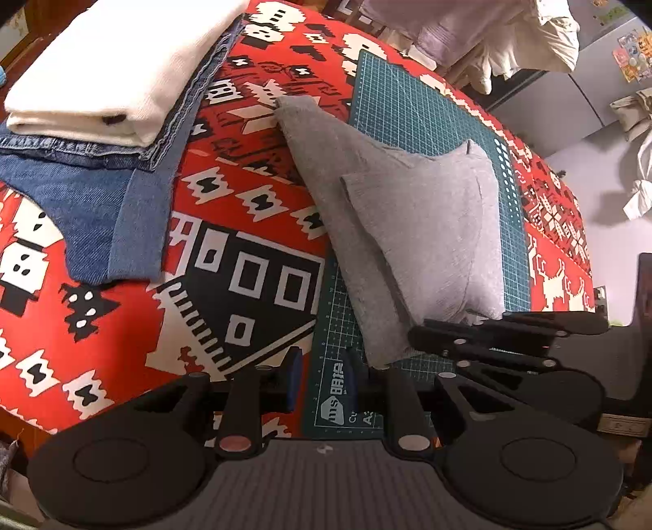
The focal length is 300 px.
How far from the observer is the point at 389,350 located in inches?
8.77

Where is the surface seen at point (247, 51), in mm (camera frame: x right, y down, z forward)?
(-82, -245, 244)

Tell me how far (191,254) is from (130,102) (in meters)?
0.11

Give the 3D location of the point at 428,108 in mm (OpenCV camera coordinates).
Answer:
(136, -233, 337)

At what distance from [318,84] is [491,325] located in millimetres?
279

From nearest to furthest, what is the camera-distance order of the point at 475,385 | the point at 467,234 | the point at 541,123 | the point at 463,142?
the point at 475,385 → the point at 467,234 → the point at 463,142 → the point at 541,123

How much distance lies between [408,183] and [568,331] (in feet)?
0.60

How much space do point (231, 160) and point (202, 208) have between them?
48mm

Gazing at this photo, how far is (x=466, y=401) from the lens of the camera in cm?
7.5

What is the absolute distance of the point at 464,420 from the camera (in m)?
0.07

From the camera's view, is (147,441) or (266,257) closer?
(147,441)

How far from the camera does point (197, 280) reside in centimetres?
18.9

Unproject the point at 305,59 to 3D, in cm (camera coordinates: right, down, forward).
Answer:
(-2.2, -25.1, 27.1)

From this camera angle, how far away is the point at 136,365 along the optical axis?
6.34 inches

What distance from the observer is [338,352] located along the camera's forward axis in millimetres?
217

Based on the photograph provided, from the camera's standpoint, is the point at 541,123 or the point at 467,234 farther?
the point at 541,123

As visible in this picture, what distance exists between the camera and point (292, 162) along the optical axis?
236 mm

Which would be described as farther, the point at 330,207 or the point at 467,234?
the point at 467,234

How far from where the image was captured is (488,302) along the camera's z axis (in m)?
0.27

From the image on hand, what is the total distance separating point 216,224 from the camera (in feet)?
0.66

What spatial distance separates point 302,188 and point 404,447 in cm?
21.3

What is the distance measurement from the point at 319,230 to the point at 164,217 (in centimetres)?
11.6

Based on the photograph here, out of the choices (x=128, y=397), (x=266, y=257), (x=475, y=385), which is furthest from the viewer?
(x=266, y=257)
